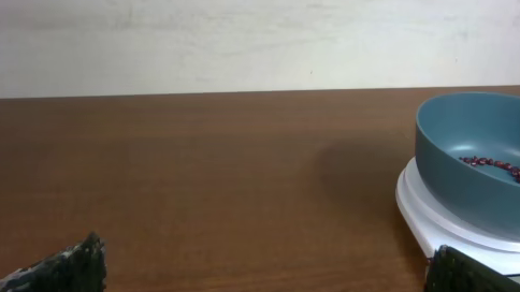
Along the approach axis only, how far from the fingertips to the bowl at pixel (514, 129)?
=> 25.6 centimetres
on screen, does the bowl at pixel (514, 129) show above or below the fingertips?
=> Above
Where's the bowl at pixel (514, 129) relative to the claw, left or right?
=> Right
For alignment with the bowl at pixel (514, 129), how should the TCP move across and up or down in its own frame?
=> Right: 25.0 centimetres / down: 7.6 centimetres
